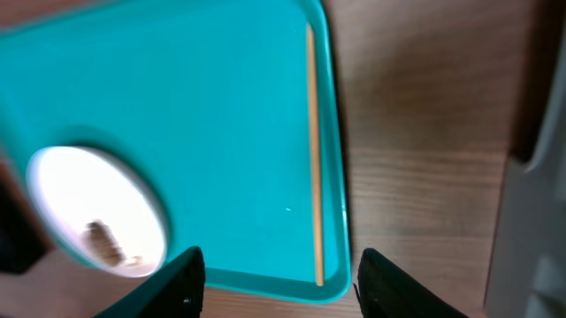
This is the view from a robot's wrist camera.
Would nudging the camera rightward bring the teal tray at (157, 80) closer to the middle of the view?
no
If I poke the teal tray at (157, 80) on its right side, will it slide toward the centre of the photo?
no
